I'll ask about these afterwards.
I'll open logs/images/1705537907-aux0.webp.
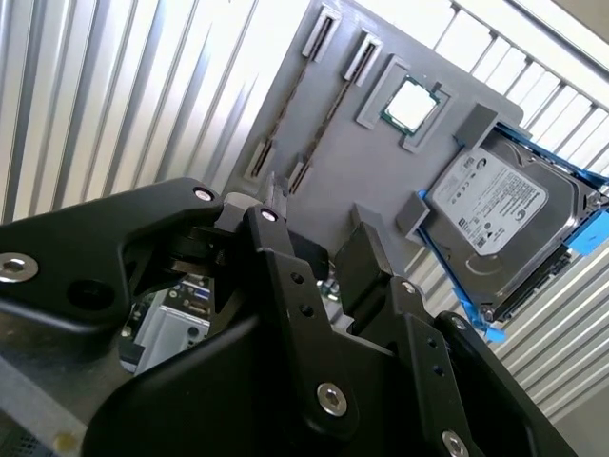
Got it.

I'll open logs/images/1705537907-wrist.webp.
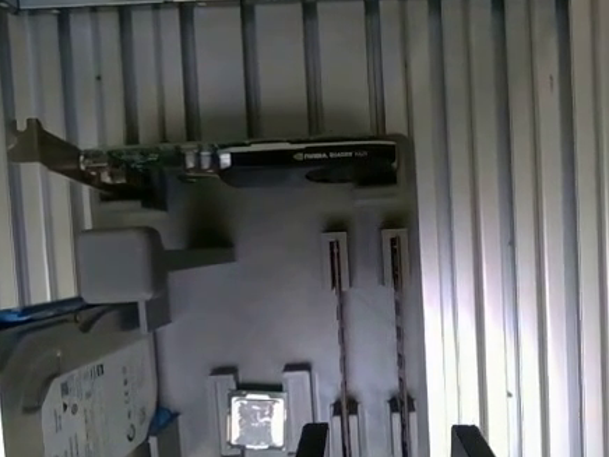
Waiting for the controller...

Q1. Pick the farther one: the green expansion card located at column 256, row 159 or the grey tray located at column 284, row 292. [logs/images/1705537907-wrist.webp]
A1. grey tray

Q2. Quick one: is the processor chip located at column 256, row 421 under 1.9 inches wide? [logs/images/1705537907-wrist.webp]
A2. yes

